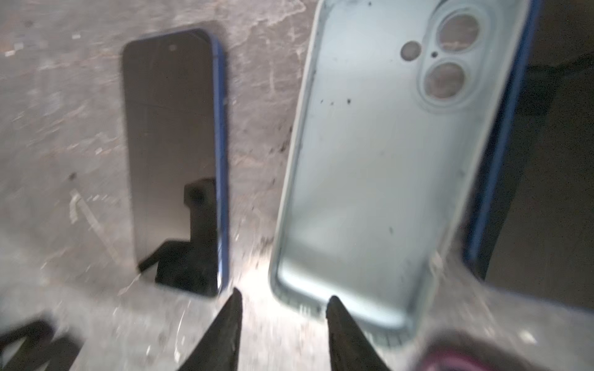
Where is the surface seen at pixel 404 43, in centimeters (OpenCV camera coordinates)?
(5.3, -5.9, 9.2)

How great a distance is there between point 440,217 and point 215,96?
4.99 inches

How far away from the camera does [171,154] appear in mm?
136

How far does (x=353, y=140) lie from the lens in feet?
0.335

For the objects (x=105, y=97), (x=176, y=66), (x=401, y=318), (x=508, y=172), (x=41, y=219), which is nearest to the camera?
(x=508, y=172)

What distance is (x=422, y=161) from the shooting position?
0.094 meters

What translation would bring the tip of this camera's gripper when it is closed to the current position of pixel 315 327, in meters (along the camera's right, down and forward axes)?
(0.019, 0.025, 0.024)

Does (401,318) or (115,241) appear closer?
(401,318)

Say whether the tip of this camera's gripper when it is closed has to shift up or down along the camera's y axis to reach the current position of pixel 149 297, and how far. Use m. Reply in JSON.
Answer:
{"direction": "down", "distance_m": 0.028}

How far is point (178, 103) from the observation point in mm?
130

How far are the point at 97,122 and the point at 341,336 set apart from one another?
20.1 cm

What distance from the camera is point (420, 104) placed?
9.2 cm

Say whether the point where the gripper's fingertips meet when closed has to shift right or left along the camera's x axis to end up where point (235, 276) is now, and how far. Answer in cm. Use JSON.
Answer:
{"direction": "left", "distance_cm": 2.9}

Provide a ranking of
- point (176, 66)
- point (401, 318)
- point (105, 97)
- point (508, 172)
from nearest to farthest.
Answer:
point (508, 172) < point (401, 318) < point (176, 66) < point (105, 97)

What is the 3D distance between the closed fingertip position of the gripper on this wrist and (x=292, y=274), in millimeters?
25

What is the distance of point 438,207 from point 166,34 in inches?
6.88

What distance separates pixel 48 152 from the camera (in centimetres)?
17.6

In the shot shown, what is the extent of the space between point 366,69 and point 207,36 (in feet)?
0.289

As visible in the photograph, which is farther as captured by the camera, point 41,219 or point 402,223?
point 41,219

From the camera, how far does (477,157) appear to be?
0.289ft

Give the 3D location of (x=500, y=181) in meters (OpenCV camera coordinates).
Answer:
(0.087, -0.002, 0.083)

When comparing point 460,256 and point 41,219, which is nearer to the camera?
point 460,256

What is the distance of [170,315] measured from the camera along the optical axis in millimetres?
151

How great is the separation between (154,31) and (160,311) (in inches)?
7.10

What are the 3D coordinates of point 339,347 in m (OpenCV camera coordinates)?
(0.020, 0.053, 0.073)

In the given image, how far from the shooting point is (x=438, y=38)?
8.8 centimetres

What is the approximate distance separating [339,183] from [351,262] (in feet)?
0.128
